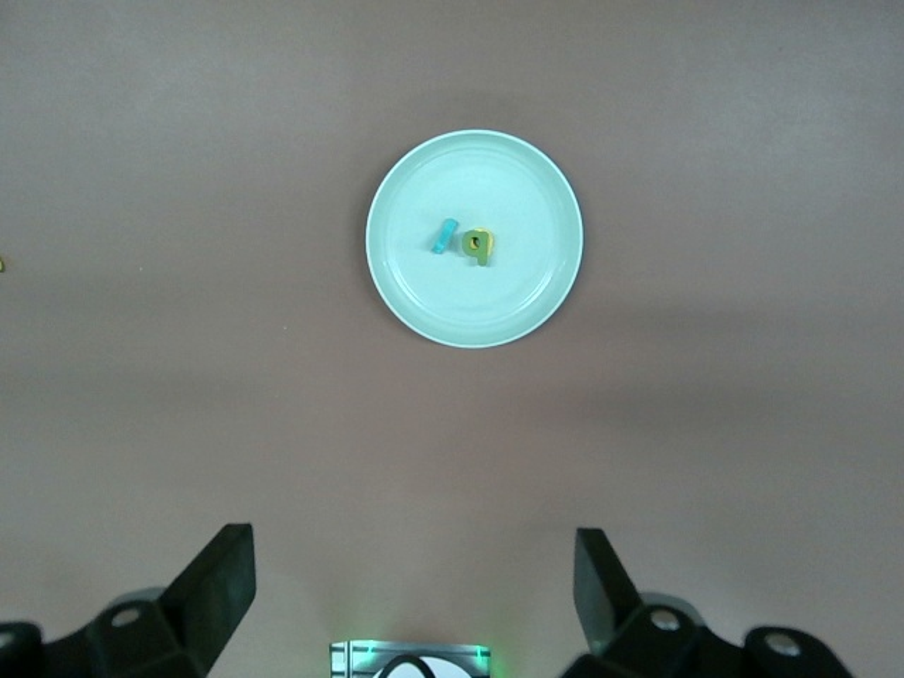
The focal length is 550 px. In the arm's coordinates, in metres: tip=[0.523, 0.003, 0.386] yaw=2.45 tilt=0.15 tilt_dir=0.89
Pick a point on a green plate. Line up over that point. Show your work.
Green plate: pixel (423, 291)
Where the gripper would land: (439, 298)
Gap right in the image ≈ -0.016 m
Gap up in the image ≈ 0.007 m
Image right, in the arm's axes = (cos(yaw), sin(yaw)) = (cos(2.45), sin(2.45)) = (-0.770, 0.638)
Image up, in the arm's axes = (-sin(yaw), cos(yaw)) = (-0.638, -0.770)
Move = gap right × image right + gap up × image up = -0.016 × (-0.770, 0.638) + 0.007 × (-0.638, -0.770) = (0.008, -0.016) m
New position = tip + move = (0.523, 0.003) + (0.008, -0.016) = (0.531, -0.013) m
Distance to move = √(0.008² + (-0.016)²) = 0.018 m
Lined up before the move (within 0.02 m)? 0.018 < 0.02, so yes
